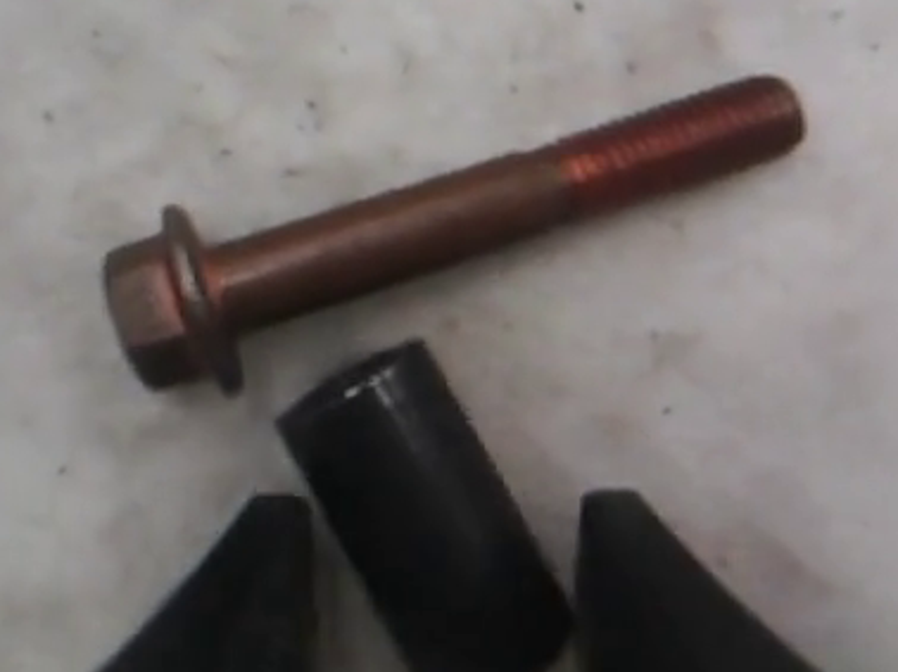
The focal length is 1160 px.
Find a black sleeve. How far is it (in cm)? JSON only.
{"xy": [424, 559], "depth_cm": 11.4}
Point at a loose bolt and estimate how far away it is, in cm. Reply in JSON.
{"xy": [450, 224], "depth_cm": 11.8}
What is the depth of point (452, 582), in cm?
11.4
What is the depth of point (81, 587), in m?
0.126
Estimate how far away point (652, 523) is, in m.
0.107
